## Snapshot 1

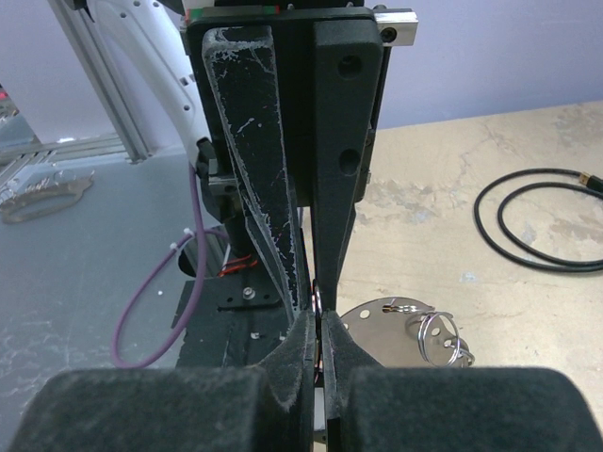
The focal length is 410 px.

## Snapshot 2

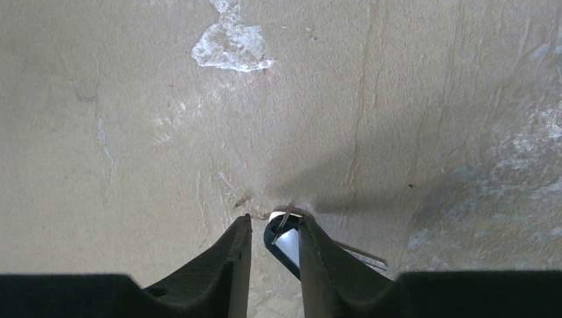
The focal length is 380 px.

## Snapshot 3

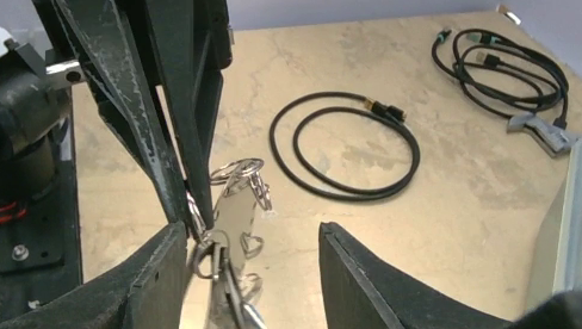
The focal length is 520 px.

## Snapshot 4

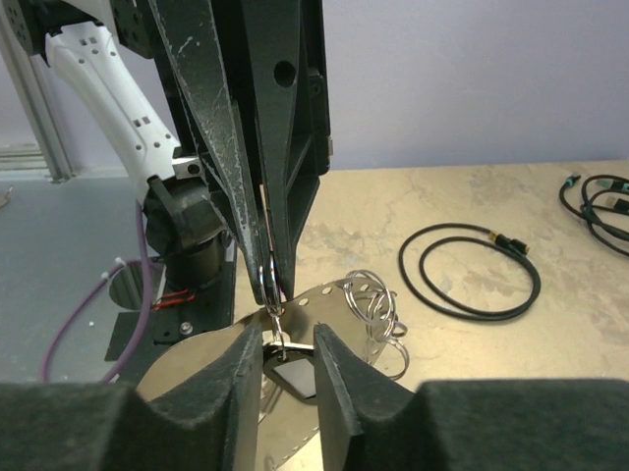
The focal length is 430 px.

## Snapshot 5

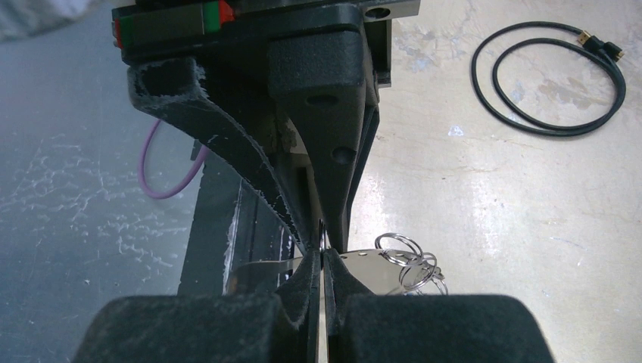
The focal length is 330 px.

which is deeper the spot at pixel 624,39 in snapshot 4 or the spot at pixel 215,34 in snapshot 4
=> The spot at pixel 624,39 in snapshot 4.
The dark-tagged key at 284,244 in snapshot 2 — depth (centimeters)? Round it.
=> Roughly 17 centimetres.
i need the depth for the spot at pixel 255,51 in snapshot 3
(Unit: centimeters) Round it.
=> Roughly 72 centimetres.
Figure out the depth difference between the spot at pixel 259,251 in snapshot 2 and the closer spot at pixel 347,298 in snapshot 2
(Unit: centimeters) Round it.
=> Roughly 11 centimetres.
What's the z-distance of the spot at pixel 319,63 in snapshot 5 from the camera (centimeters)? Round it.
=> Roughly 7 centimetres.
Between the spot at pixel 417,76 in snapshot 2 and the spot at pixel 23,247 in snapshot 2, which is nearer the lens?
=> The spot at pixel 417,76 in snapshot 2.
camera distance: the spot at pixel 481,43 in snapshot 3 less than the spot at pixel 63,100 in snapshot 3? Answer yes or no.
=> No.
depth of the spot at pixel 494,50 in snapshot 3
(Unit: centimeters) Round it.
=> Roughly 80 centimetres.
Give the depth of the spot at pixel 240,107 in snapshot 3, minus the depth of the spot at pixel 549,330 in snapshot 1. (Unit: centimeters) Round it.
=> 28 centimetres.
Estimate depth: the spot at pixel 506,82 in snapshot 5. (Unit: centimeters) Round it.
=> Roughly 40 centimetres.
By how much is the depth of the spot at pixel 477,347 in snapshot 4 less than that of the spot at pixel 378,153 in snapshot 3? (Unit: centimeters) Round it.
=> 14 centimetres.
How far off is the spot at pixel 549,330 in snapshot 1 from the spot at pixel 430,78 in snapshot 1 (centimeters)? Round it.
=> Roughly 43 centimetres.
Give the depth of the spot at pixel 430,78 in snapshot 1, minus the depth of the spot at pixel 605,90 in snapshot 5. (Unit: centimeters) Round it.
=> 25 centimetres.
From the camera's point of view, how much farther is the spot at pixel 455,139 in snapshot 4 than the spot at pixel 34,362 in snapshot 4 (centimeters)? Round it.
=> Roughly 34 centimetres.
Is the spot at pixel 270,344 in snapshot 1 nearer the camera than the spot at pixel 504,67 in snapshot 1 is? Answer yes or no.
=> Yes.
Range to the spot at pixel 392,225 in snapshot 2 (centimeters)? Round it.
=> Roughly 15 centimetres.
